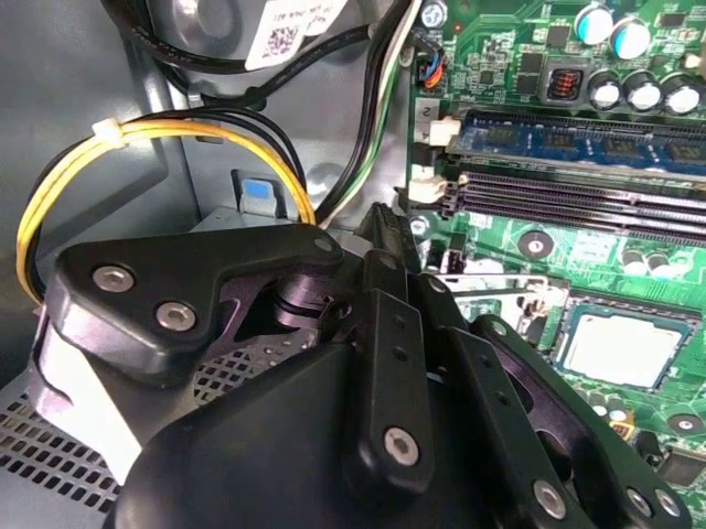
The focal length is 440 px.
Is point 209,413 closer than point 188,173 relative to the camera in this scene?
Yes

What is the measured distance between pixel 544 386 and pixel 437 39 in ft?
0.337

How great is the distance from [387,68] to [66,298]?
0.110m

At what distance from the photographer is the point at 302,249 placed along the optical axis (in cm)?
10.6

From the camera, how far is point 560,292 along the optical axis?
0.537 feet

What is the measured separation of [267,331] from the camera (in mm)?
106

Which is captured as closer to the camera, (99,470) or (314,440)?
(314,440)

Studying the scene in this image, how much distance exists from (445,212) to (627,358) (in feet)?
0.299

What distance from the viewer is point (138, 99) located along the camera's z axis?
0.575 ft

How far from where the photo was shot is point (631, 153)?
109 mm

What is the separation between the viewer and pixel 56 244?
0.150 meters

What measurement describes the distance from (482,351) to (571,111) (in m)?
0.082

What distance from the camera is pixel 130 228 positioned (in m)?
0.184

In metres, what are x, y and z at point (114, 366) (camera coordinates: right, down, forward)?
(-0.037, 0.016, 0.067)

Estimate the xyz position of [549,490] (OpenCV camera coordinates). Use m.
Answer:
(0.030, 0.035, 0.067)

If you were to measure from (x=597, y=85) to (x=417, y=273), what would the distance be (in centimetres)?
7.0

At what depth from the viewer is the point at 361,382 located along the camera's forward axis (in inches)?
2.92

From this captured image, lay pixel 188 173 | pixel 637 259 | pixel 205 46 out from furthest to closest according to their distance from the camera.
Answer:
pixel 188 173 > pixel 205 46 > pixel 637 259

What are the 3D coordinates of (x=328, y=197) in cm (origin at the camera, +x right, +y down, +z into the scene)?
(-0.9, -2.4, 16.4)

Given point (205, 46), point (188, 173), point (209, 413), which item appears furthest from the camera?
point (188, 173)

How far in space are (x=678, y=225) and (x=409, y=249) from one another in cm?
8.2

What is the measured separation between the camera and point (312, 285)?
0.364 feet

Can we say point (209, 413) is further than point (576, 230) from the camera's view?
No
